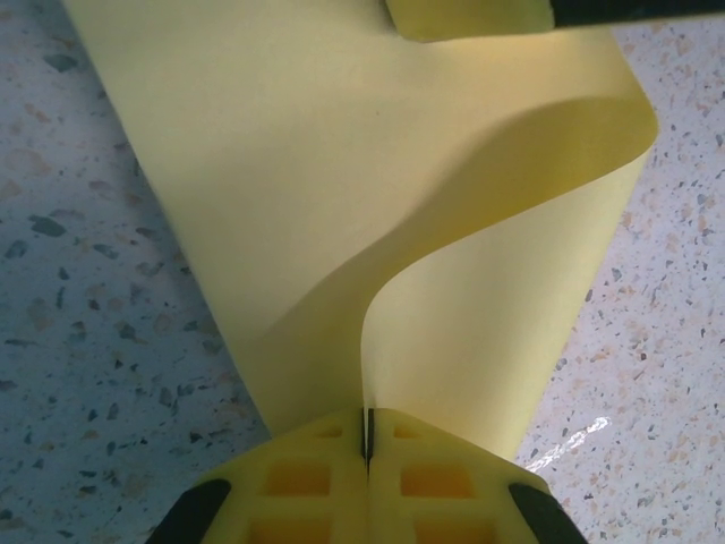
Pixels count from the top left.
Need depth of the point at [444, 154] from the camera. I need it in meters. 0.091 meters
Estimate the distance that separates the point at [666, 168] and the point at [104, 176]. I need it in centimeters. 12.7 centimeters
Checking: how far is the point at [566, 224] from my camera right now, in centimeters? 9.9 centimeters
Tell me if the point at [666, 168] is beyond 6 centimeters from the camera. yes
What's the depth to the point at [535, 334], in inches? 3.9 inches
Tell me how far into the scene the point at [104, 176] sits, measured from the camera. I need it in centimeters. 7.4 centimeters
